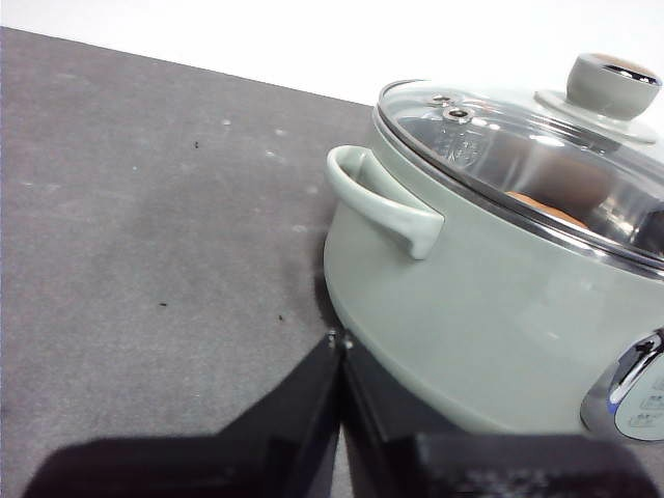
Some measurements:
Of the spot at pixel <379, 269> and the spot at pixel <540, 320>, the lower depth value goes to the spot at pixel <540, 320>.
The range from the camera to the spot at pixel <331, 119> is sixty-seven centimetres.
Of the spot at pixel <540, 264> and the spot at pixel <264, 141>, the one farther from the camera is the spot at pixel <264, 141>.
